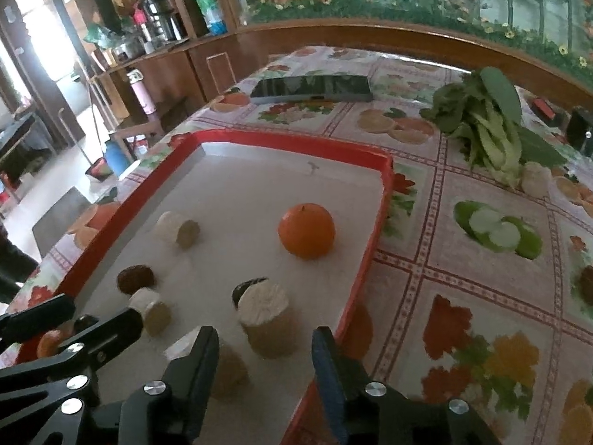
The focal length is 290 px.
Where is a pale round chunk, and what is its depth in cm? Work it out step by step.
Location: (176, 230)
Endpoints: (170, 243), (183, 216)
Apparent size = √((183 - 170)² + (243 - 216)²) = 30 px
Real size ≈ 2.2 cm
Distance from the camera = focal length · real size / apparent size = 290 · 2.2 / 30 = 21.3 cm
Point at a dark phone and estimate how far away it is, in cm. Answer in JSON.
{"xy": [334, 89], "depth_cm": 31.7}
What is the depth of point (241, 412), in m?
0.139
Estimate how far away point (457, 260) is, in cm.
16.1
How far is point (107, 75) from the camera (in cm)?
137.0
